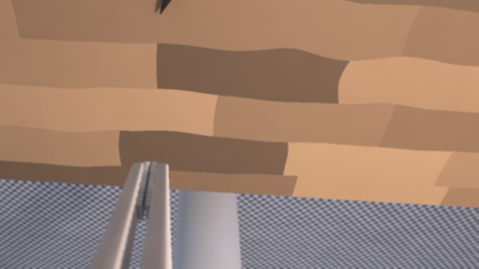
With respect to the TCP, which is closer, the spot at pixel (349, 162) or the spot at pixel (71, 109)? the spot at pixel (71, 109)
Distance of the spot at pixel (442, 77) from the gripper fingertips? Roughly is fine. 32cm
